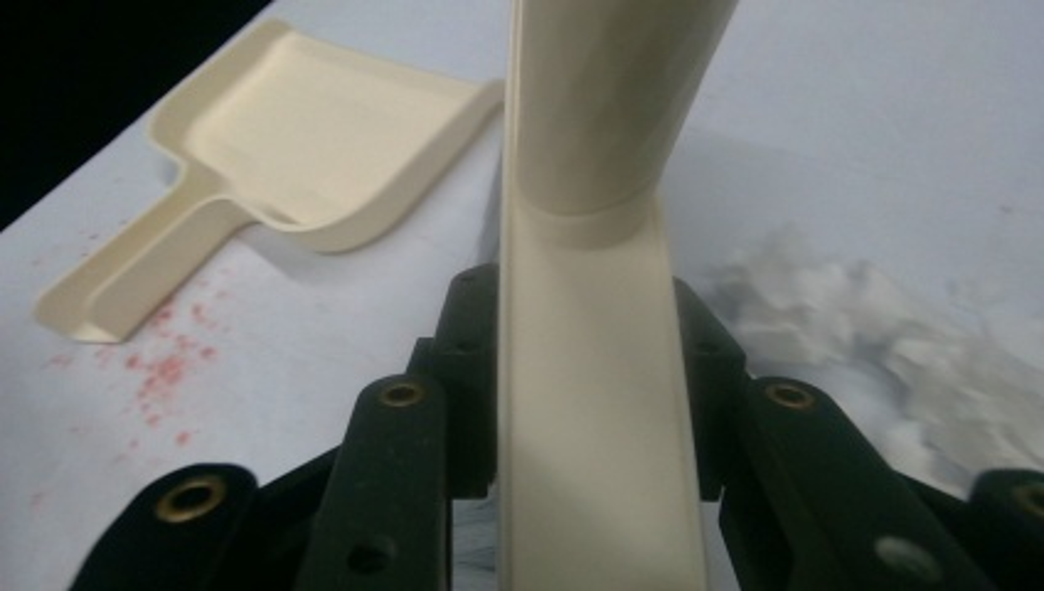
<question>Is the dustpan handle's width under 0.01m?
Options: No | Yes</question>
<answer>No</answer>
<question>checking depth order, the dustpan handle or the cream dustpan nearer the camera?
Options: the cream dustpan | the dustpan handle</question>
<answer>the dustpan handle</answer>
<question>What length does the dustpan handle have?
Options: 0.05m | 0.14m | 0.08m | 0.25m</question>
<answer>0.08m</answer>
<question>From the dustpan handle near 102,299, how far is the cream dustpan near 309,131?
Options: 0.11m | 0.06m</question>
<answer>0.11m</answer>
